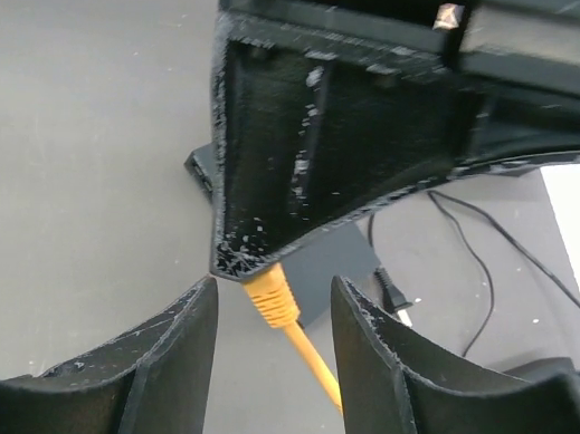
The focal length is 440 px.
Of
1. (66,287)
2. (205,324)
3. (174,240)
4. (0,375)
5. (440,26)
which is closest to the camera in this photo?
(440,26)

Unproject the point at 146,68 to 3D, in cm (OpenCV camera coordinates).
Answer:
(-11.8, -12.2, 36.0)

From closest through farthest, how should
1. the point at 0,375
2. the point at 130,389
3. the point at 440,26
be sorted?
the point at 130,389 < the point at 440,26 < the point at 0,375

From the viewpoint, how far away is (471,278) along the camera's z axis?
1.562 ft

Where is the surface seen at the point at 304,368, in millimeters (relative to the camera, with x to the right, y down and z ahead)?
(11, 120, 343)

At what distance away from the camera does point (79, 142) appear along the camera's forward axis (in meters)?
0.313

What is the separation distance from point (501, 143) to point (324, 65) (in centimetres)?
4.3

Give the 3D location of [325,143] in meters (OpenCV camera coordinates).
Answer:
(0.009, -0.019, 0.111)

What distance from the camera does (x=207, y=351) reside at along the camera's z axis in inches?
4.75

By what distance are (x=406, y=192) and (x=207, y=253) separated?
0.798ft

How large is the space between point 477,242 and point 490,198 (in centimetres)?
7.3

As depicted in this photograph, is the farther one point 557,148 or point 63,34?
point 63,34

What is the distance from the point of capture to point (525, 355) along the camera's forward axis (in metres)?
0.482

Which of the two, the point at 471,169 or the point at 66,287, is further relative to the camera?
the point at 66,287

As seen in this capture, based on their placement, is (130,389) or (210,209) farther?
(210,209)

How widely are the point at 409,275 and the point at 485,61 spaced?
0.372 m

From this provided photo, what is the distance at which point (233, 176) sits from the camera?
12.3 cm

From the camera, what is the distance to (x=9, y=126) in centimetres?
29.3

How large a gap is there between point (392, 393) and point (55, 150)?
30.4 centimetres

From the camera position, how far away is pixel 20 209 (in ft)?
0.916

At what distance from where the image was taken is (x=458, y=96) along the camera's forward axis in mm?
98

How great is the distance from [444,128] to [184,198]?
263 millimetres

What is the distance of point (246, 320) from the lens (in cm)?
33.2
